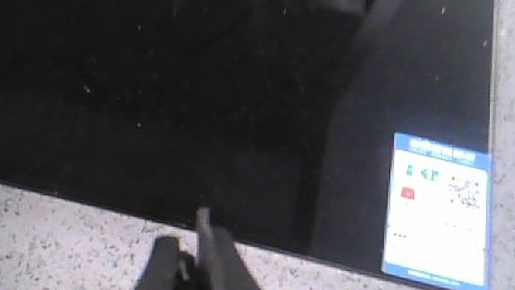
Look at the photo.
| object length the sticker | 2.6 in |
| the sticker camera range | 11.1 in |
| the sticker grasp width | 1.8 in |
